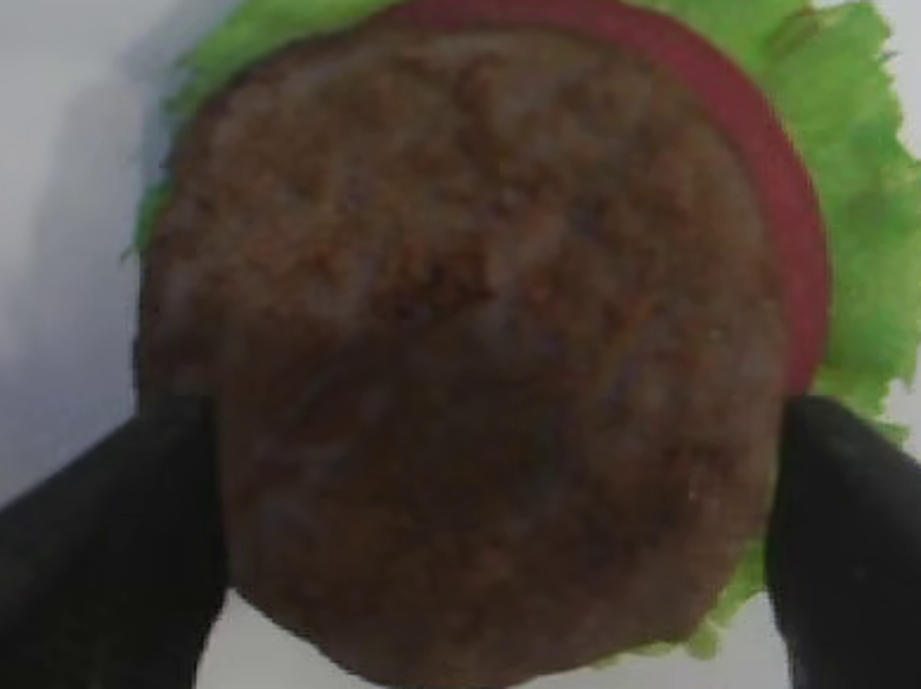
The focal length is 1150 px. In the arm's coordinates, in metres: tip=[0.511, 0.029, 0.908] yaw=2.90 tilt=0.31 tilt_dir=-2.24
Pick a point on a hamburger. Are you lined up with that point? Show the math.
Hamburger: at (503, 327)
Going straight down, the gripper lands at: (471, 416)
Gap right in the image: about 0.004 m
Gap up in the image: about 0.012 m
Image right, in the arm's axes = (cos(yaw), sin(yaw)) = (cos(2.90), sin(2.90)) = (-0.971, 0.239)
Image up, in the arm's axes = (-sin(yaw), cos(yaw)) = (-0.239, -0.971)
Move = gap right * image right + gap up * image up = 0.004 * (-0.971, 0.239) + 0.012 * (-0.239, -0.971) = (-0.007, -0.011) m
Goal = tip + move = (0.511, 0.029) + (-0.007, -0.011) = (0.504, 0.018) m
Length of the move = sqrt((-0.007)^2 + (-0.011)^2) = 0.013 m
Lined up (within 0.02 m)? 0.013 < 0.02, so yes
